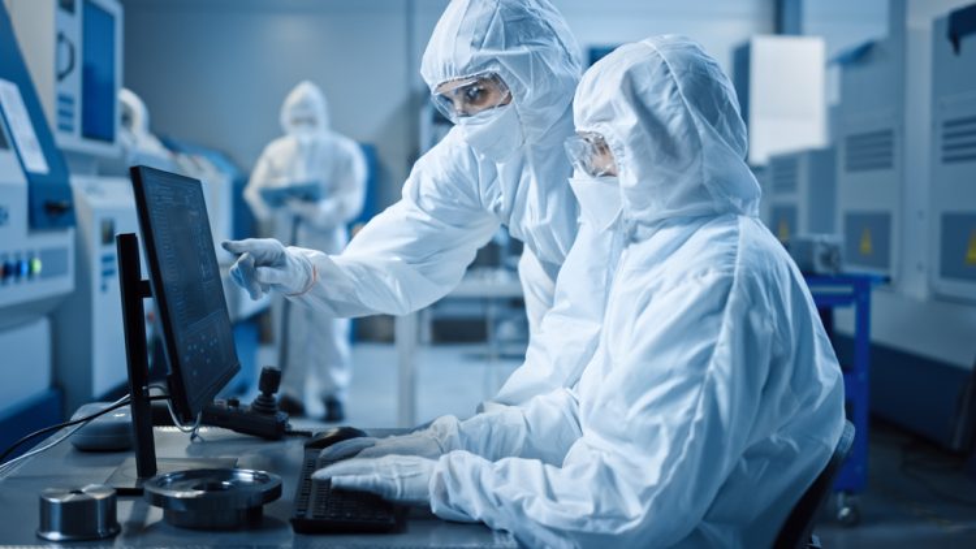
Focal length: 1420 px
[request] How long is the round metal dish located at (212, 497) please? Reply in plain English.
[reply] Roughly 0.17 metres.
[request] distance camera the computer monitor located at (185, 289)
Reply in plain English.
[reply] It's roughly 1.92 metres from the lens.
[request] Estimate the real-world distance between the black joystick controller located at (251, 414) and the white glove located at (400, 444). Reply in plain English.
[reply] I get 0.35 metres.
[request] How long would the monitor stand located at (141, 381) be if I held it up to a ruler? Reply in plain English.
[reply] 0.35 metres.
